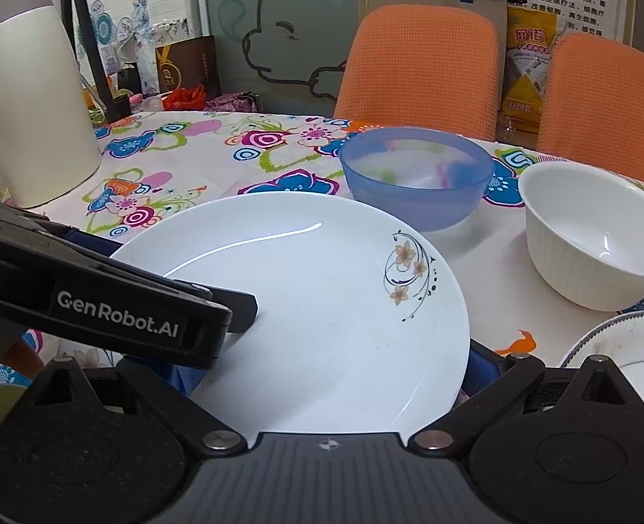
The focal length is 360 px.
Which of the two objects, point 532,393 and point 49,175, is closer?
point 532,393

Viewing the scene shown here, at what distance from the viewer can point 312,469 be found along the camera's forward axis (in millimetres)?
50

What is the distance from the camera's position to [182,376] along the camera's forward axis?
0.345 ft

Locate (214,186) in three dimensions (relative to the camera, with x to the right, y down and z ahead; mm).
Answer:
(-90, -62, 290)

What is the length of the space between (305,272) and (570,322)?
0.470ft

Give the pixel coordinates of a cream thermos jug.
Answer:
(35, 94)

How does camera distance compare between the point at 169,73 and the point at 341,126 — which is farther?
the point at 169,73

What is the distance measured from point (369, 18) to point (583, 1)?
0.75 m

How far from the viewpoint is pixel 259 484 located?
46 millimetres

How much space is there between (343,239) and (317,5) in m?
1.35

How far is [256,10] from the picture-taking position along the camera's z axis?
1.24m

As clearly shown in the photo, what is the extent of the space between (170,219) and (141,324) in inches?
4.13

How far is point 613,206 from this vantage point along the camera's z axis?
182 mm

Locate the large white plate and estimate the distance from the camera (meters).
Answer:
[321,307], 0.163 meters

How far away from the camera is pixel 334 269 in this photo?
6.92 inches

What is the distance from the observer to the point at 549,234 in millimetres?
146

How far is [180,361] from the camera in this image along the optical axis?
0.10 meters

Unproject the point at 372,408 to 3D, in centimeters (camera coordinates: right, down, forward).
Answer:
(1.8, 5.3, 12.4)

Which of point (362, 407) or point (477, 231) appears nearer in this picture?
point (362, 407)
